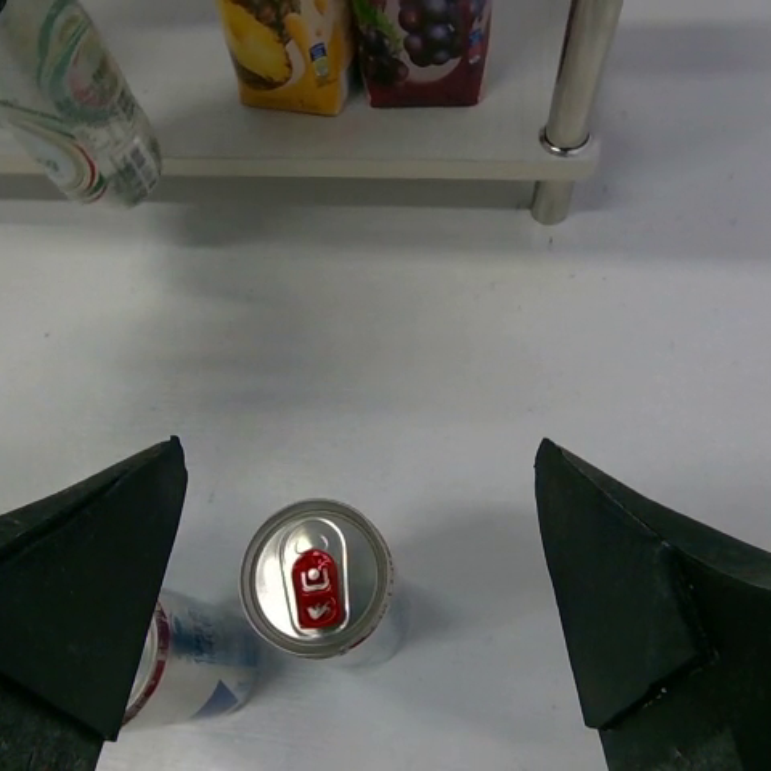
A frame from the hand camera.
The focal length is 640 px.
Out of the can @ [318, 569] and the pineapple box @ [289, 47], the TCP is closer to the can.
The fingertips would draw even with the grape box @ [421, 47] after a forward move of 11.4 inches.
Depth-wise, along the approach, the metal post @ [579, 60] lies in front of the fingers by 9.9 inches.
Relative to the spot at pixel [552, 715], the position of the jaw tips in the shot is higher.
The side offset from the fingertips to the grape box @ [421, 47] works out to 1.0 inches to the right.
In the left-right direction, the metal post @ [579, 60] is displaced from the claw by 4.1 inches to the right.
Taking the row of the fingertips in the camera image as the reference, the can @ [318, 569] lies below it.
